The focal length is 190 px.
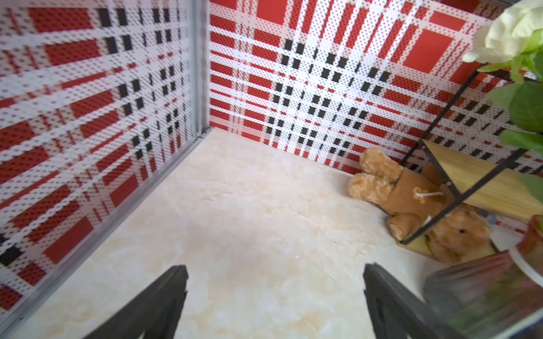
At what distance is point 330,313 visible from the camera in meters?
0.32

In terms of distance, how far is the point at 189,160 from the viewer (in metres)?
0.49

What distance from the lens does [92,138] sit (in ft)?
1.02

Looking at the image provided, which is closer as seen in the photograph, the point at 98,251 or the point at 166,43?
the point at 98,251

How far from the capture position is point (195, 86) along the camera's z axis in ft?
1.76

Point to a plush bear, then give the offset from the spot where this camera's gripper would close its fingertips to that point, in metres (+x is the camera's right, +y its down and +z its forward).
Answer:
[411,205], offset (0.319, 0.033, 0.347)

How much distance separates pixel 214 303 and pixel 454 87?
66.8 cm

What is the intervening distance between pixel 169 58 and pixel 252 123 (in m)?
0.28

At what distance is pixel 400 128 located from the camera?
21.47 inches

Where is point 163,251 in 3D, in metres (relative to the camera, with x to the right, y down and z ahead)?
(-0.191, 0.135, 0.328)

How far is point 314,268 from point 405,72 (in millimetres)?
475

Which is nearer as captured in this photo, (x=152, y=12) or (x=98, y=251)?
(x=98, y=251)

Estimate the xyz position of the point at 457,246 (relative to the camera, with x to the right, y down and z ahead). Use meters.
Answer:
(0.393, 0.159, 0.409)

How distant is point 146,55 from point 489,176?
63.2 cm

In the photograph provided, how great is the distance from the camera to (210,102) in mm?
616

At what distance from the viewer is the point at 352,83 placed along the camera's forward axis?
50.2 centimetres

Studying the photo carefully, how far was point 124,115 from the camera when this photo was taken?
35.9 cm

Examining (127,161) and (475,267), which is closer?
(475,267)
